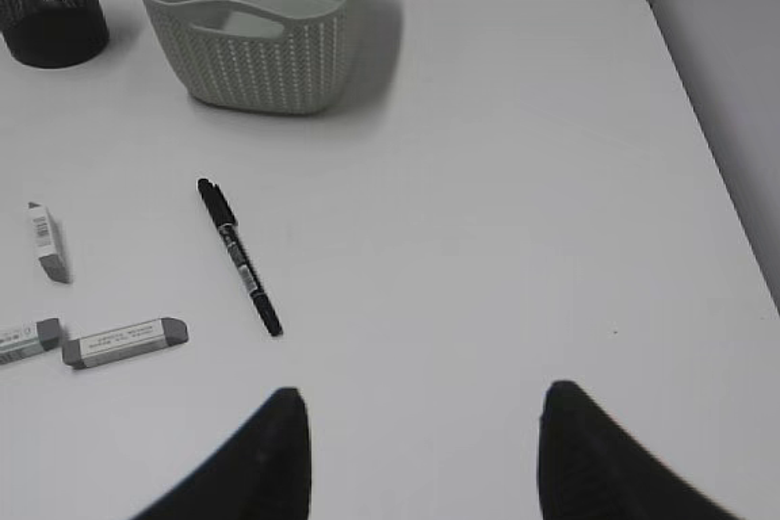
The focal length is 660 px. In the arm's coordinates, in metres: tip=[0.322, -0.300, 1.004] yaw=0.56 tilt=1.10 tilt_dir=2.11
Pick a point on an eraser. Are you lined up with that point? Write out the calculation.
Eraser: pixel (110, 347)
Going straight down, the gripper lands: below the picture
Gap right in the picture ~ -0.165 m
Gap up in the picture ~ 0.157 m
Picture right, in the arm's axes = (cos(yaw), sin(yaw)) = (cos(0.56), sin(0.56)) = (0.847, 0.531)
Picture up, in the arm's axes = (-sin(yaw), cos(yaw)) = (-0.531, 0.847)
Move = gap right * picture right + gap up * picture up = -0.165 * (0.847, 0.531) + 0.157 * (-0.531, 0.847) = (-0.223, 0.045) m
Goal = tip + move = (0.322, -0.300) + (-0.223, 0.045) = (0.099, -0.255) m
Length of the move = sqrt((-0.223)**2 + 0.045**2) = 0.227 m
Lined up (within 0.02 m)? 0.227 >= 0.02, so no
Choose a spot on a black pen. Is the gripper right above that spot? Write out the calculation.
Black pen: pixel (211, 195)
Going straight down, the gripper lands: below the picture
Gap right in the picture ~ -0.131 m
Gap up in the picture ~ 0.280 m
Picture right, in the arm's axes = (cos(yaw), sin(yaw)) = (cos(0.56), sin(0.56)) = (0.847, 0.531)
Picture up, in the arm's axes = (-sin(yaw), cos(yaw)) = (-0.531, 0.847)
Move = gap right * picture right + gap up * picture up = -0.131 * (0.847, 0.531) + 0.280 * (-0.531, 0.847) = (-0.260, 0.168) m
Goal = tip + move = (0.322, -0.300) + (-0.260, 0.168) = (0.062, -0.132) m
Length of the move = sqrt((-0.260)**2 + 0.168**2) = 0.310 m
Lined up (within 0.02 m)? 0.310 >= 0.02, so no
